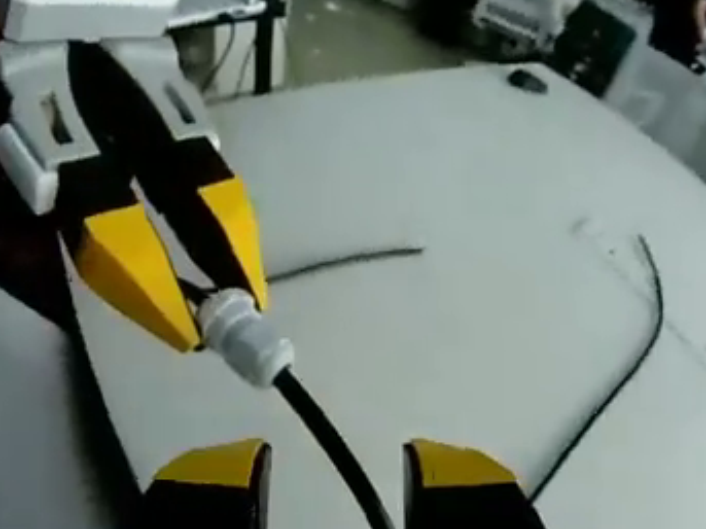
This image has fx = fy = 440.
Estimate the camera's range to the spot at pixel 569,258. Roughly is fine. 20 in
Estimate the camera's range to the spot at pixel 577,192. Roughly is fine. 24 in
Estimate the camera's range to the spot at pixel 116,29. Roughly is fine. 5 in
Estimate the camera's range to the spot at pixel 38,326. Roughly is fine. 12 in
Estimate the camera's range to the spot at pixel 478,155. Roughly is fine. 25 in
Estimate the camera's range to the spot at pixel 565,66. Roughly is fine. 83 in
